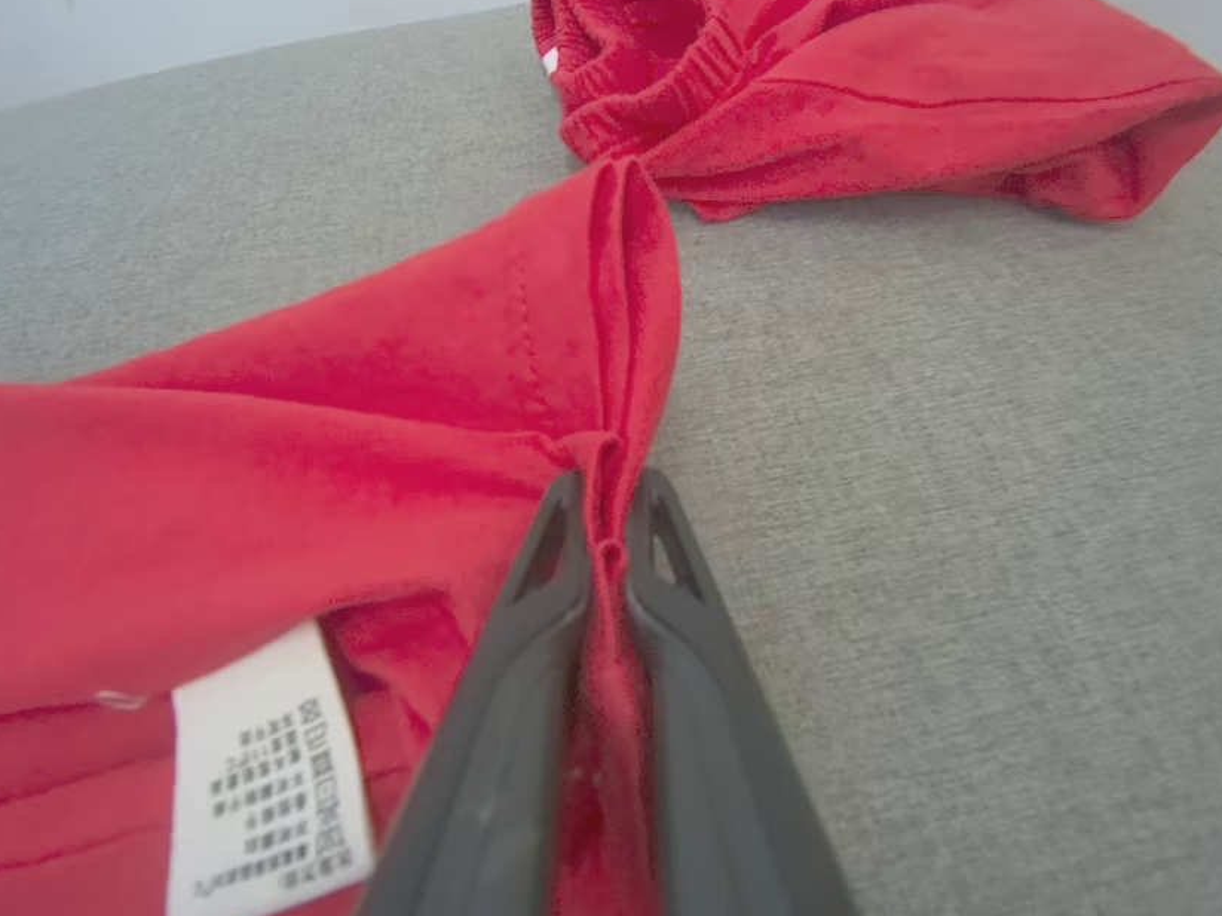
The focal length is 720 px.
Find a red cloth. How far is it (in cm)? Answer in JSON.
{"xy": [854, 55], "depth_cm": 18.4}
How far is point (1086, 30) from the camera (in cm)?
19.0
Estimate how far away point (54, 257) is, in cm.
21.4
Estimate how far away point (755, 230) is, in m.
0.198
